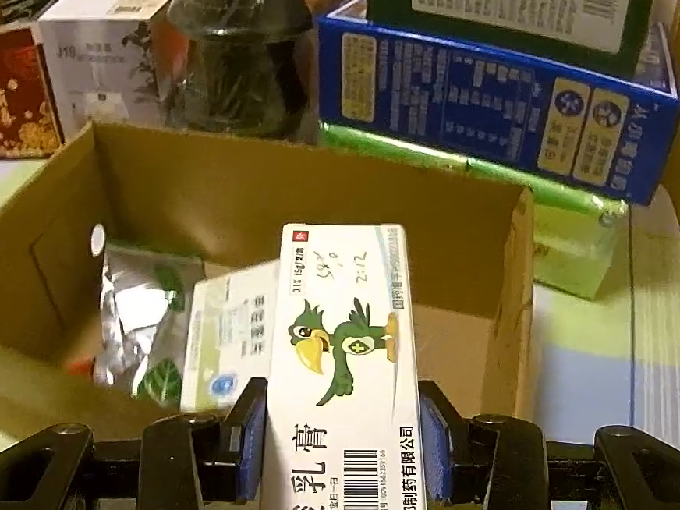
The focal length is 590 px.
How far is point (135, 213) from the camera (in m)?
0.464
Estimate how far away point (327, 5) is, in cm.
46.2
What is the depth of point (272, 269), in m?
0.406
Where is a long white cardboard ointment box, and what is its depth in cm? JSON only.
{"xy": [341, 479], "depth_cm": 11.6}
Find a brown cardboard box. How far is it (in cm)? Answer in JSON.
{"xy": [215, 197], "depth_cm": 43.1}
